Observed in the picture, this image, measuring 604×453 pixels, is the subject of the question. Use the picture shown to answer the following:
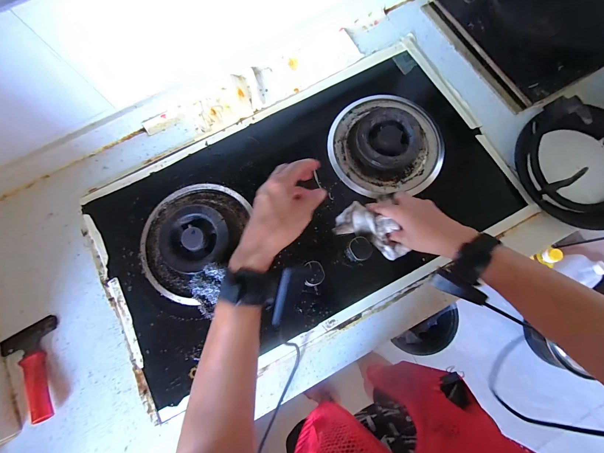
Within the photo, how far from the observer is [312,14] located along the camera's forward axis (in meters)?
0.605

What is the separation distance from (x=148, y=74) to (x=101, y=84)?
0.087m

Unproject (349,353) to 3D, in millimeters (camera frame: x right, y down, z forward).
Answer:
(81, 217, 481)

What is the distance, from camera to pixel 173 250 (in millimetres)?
488

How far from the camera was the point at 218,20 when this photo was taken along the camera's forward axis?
0.570m

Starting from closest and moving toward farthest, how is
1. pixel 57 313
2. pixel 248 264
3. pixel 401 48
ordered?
pixel 248 264, pixel 57 313, pixel 401 48

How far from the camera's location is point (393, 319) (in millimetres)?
493

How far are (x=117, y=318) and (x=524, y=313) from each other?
61.9 centimetres

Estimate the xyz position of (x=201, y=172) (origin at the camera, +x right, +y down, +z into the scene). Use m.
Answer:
(-0.195, -0.105, 0.548)

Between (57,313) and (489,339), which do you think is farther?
(489,339)

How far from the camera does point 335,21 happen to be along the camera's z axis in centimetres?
61.1

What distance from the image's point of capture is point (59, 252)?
21.17 inches

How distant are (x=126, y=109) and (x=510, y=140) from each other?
2.424 ft

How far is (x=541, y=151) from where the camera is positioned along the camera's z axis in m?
0.537

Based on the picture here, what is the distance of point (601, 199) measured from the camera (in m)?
0.516

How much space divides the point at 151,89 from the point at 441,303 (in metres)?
0.671

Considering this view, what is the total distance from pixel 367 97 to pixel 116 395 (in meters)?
0.706

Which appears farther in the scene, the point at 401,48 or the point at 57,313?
the point at 401,48

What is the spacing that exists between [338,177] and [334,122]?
4.68 inches

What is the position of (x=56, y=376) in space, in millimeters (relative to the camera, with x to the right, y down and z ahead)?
(-412, 251, 474)

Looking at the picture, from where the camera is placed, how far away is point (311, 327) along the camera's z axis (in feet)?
1.556

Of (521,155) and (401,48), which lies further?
(401,48)

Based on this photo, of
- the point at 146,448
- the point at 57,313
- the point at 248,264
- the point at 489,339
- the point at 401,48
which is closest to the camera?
the point at 248,264
